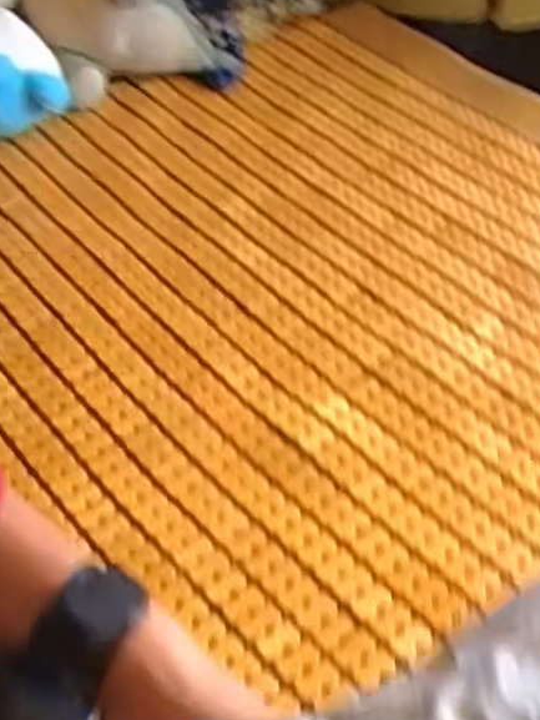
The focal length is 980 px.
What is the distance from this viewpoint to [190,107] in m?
1.096

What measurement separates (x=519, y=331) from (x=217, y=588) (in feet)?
1.168

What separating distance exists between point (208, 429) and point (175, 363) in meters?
0.077

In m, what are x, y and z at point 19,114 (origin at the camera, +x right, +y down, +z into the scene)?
(-0.256, -0.251, 0.996)

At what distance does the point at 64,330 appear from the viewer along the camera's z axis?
32.70 inches

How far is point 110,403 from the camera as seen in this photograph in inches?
31.17

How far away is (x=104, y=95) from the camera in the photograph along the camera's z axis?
1.092 metres

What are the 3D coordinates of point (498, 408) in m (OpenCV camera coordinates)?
(0.182, 0.039, 0.788)

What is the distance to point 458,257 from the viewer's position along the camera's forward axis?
3.020 feet

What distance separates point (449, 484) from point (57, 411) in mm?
314

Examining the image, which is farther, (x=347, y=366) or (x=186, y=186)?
(x=186, y=186)

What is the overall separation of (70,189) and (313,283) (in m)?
0.284

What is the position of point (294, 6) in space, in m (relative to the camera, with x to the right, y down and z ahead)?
(0.031, -0.441, 1.223)

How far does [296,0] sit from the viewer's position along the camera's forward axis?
1223mm

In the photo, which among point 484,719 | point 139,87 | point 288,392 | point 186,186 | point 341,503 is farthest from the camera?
point 139,87

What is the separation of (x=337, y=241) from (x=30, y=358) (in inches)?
12.03

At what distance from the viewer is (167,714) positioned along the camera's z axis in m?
0.414

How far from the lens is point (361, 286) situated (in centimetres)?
88.3

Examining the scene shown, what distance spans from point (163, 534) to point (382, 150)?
53.0cm

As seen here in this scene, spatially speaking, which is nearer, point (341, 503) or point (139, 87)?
point (341, 503)

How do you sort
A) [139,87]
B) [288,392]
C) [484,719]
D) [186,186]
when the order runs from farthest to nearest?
1. [139,87]
2. [186,186]
3. [288,392]
4. [484,719]

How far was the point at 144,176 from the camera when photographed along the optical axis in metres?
1.002

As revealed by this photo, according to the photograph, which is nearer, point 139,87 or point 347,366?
point 347,366
